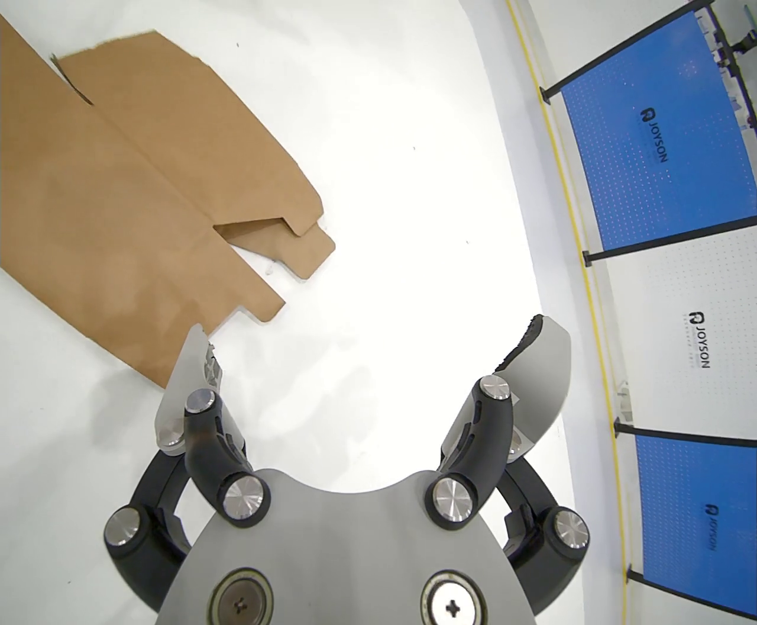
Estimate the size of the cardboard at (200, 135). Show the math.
True size: about 19.8 cm
Edges: (106, 42), (324, 259)
Size in pixels = sqrt((324 - 106)^2 + (259 - 42)^2) = 308 px
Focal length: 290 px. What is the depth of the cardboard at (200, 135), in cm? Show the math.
Distance from the camera = focal length * true size / size in pixels = 290 * 19.8 / 308 = 18.6 cm
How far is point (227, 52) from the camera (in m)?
0.213
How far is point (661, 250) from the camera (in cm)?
179.9
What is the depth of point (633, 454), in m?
2.105
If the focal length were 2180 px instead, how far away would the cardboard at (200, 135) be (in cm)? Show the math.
Distance from the camera = focal length * true size / size in pixels = 2180 * 19.8 / 308 = 140.1 cm
